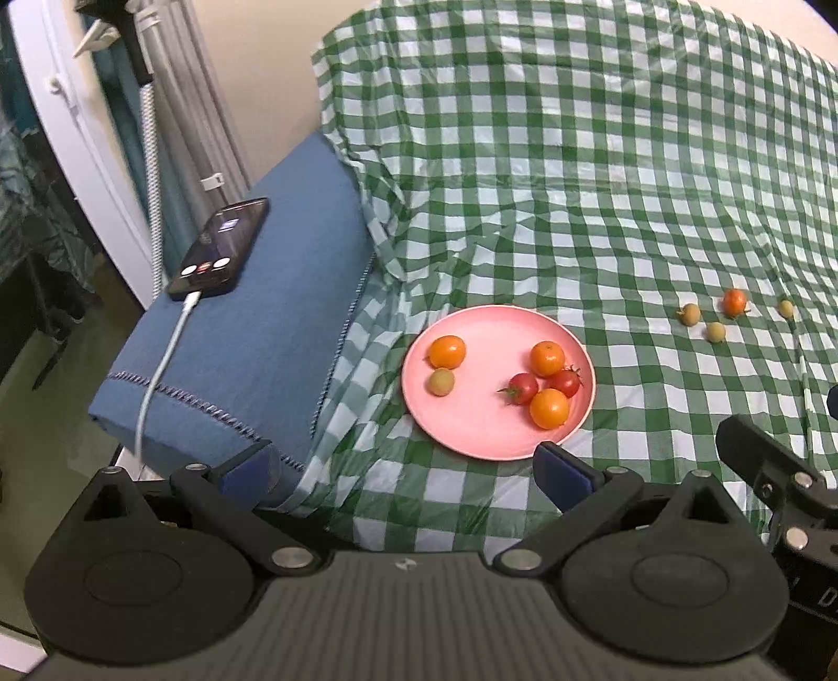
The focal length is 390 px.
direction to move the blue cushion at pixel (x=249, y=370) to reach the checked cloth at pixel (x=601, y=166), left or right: right
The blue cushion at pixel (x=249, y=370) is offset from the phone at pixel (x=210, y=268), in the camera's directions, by 6cm to the right, 9cm down and 4cm back.
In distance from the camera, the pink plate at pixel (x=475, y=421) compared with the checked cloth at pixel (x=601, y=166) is closer.
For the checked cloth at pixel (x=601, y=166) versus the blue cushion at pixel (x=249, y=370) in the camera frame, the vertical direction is up.
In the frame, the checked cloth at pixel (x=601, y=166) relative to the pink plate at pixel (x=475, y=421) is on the right.
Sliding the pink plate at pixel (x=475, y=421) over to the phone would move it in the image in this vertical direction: up.
